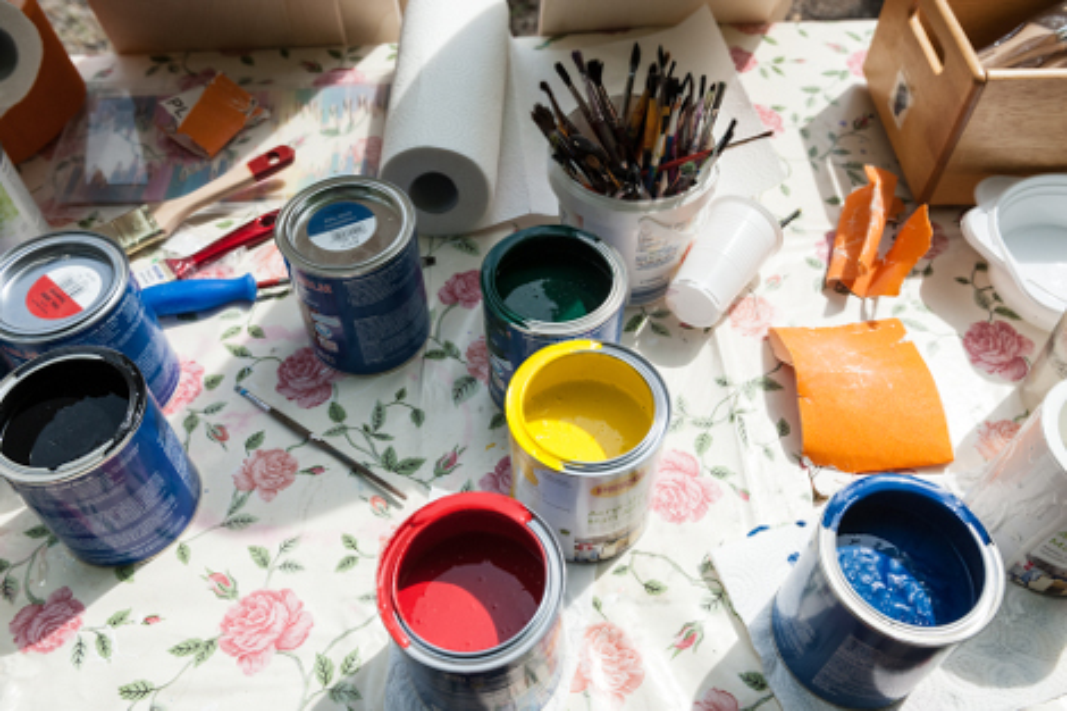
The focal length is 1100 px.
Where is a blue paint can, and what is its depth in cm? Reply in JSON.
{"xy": [886, 591], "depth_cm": 64.3}
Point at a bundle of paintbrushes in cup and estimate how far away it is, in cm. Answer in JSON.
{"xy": [636, 162], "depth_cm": 77.5}
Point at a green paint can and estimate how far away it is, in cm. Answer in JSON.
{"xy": [548, 296], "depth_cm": 75.8}
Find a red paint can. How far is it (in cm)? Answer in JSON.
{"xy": [475, 605], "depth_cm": 64.5}
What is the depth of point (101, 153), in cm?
96.2
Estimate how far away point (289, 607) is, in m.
0.71
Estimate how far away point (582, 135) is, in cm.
76.9
